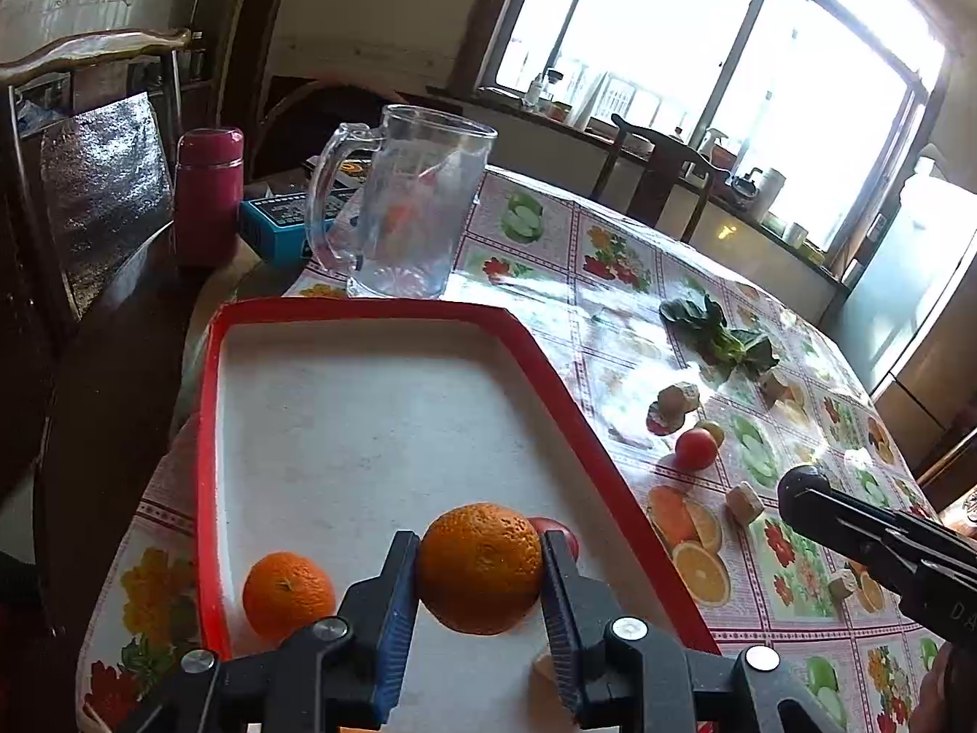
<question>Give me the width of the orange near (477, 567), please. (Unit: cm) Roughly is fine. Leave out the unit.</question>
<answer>3</answer>
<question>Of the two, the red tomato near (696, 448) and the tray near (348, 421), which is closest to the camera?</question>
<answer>tray</answer>
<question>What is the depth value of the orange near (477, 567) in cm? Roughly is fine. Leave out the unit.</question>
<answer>10</answer>
